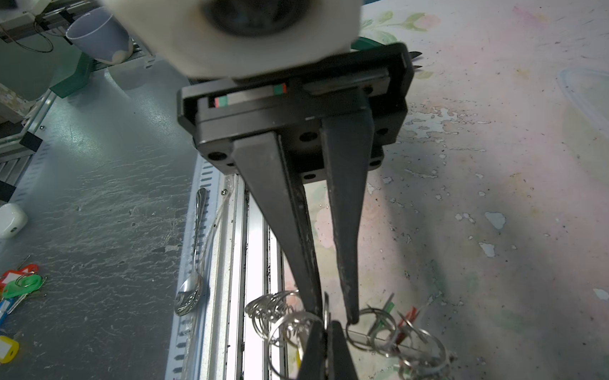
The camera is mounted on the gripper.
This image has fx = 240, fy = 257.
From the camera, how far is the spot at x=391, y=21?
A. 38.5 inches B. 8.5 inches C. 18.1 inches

C

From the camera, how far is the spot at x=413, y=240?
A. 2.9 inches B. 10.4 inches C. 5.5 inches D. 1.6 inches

B

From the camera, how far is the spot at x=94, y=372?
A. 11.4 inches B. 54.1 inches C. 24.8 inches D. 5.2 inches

A

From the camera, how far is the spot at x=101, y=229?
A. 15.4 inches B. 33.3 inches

A

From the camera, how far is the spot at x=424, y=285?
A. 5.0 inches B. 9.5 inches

B

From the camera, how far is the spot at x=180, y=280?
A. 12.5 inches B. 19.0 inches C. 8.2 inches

A

